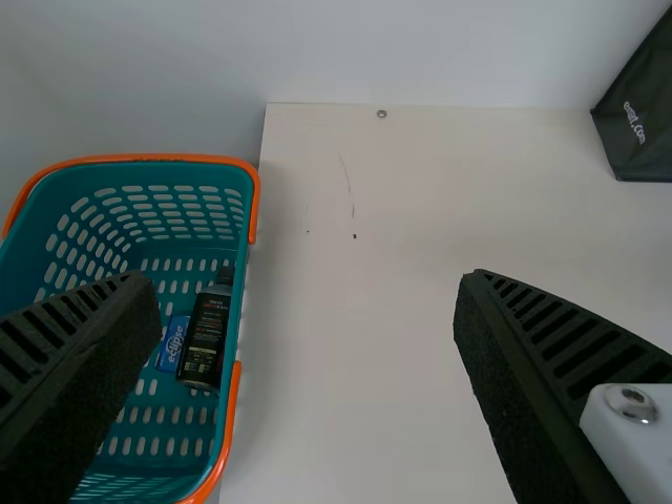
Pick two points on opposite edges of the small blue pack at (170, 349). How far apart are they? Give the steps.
Physical size ≈ 7.3 cm
Edges: (165, 370), (179, 316)
Apparent size = √((179 - 165)² + (370 - 316)²) = 56 px
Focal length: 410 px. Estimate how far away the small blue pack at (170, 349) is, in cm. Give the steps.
Distance = focal length × physical size / apparent size = 410 × 7.3 / 56 = 53.4 cm
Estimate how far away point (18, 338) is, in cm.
8.4
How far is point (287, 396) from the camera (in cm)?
41.9
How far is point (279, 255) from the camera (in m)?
0.492
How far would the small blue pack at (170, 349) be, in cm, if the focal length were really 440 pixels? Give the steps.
Distance = focal length × physical size / apparent size = 440 × 7.3 / 56 = 57.4 cm
